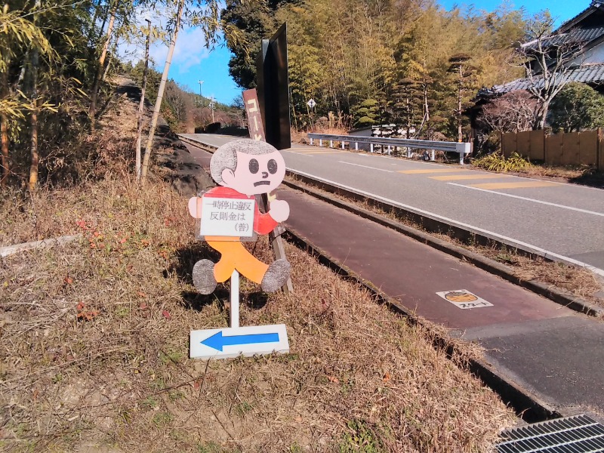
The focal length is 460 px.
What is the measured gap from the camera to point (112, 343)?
10.6 ft

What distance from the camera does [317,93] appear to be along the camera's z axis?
1273 inches

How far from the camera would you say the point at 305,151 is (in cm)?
2194

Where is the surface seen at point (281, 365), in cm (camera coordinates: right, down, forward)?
(-14, 98, 326)

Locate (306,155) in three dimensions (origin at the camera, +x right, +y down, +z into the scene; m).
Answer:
(0.17, -2.95, 19.23)

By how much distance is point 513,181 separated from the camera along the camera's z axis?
11.7 m

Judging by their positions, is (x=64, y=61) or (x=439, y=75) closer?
(x=64, y=61)

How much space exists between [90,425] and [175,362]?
0.70 metres

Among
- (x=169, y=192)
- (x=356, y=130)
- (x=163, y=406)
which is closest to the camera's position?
(x=163, y=406)

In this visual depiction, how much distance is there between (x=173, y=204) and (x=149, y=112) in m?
5.93

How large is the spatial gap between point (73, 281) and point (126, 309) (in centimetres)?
55

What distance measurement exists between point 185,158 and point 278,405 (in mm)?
6709

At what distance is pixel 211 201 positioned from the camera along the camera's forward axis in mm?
3316

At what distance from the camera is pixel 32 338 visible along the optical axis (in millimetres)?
3203

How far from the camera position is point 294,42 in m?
30.0

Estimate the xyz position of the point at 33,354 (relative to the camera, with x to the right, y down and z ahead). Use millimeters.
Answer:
(-1805, 860, 3096)

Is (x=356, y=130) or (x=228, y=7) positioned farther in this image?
(x=356, y=130)

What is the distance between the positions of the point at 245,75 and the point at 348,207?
102ft

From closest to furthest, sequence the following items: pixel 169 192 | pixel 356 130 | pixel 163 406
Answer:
pixel 163 406 < pixel 169 192 < pixel 356 130

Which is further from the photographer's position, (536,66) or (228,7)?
(536,66)

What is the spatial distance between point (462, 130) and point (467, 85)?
2.07 meters

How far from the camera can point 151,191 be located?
6.18 meters

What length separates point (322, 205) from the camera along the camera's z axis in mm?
9227
